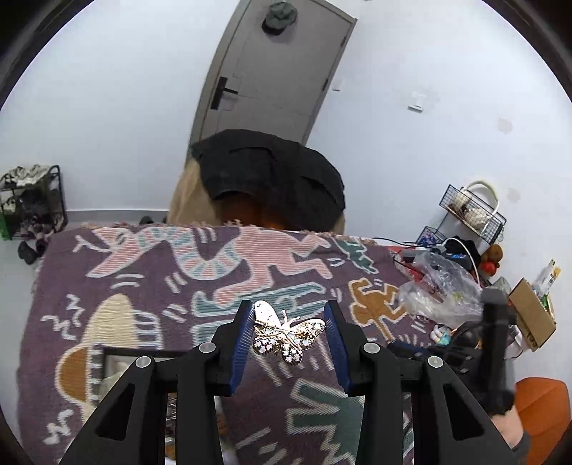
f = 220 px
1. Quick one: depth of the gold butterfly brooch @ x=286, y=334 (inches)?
4.8
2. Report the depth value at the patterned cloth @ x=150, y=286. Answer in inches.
10.1
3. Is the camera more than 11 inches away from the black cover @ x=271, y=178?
yes
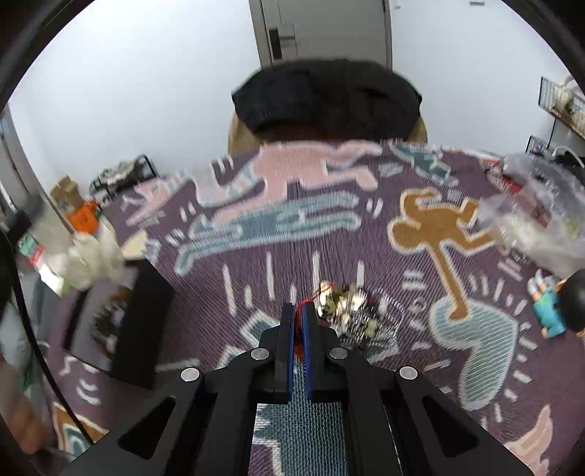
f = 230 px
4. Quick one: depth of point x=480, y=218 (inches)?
8.0
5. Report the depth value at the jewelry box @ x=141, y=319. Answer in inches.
6.3
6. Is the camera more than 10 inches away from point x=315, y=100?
yes
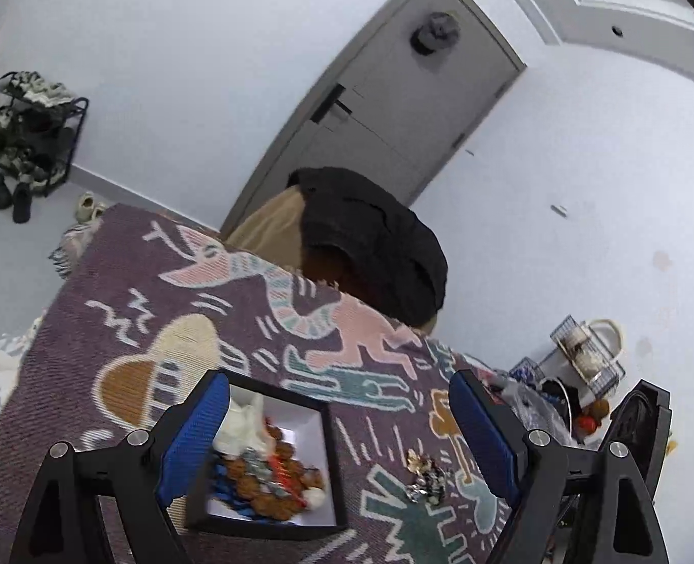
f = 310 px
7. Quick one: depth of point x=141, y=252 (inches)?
11.9
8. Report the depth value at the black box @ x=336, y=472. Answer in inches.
8.2
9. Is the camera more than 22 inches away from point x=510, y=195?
yes
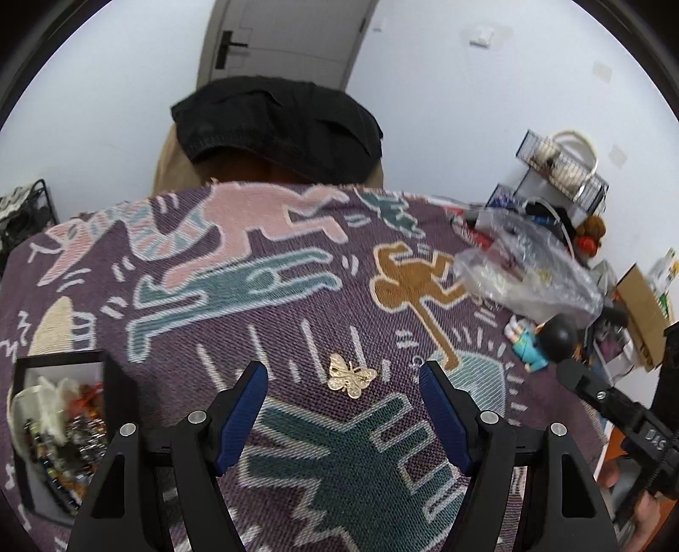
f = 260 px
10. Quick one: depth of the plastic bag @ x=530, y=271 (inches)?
11.4
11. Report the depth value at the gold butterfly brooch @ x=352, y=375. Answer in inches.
8.4
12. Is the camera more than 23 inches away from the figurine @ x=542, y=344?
no
